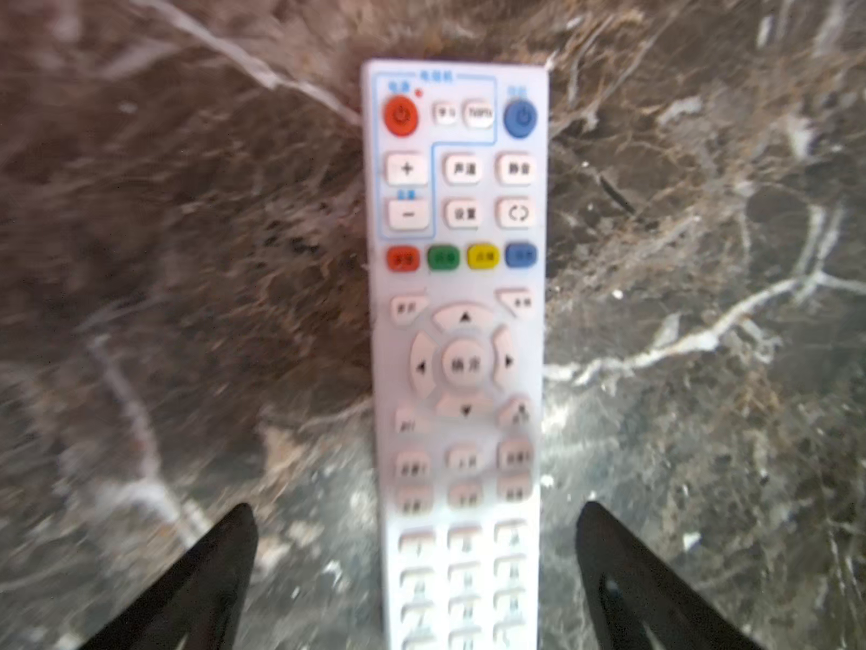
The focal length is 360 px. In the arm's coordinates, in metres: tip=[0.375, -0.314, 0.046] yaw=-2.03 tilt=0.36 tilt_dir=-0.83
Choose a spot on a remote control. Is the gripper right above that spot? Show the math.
Remote control: at (454, 120)
Where the gripper would land: (404, 494)
Offset right in the image ≈ 0.013 m
Offset up in the image ≈ 0.097 m
Image right, in the arm's axes = (cos(yaw), sin(yaw)) = (cos(-2.03), sin(-2.03)) = (-0.443, -0.896)
Image up, in the arm's axes = (-sin(yaw), cos(yaw)) = (0.896, -0.443)
Move = offset right × image right + offset up × image up = 0.013 × (-0.443, -0.896) + 0.097 × (0.896, -0.443) = (0.081, -0.055) m
New position = tip + move = (0.375, -0.314) + (0.081, -0.055) = (0.456, -0.369) m
Length of the move = √(0.081² + (-0.055)²) = 0.098 m
Lined up (within 0.02 m)? 0.098 ≥ 0.02, so no
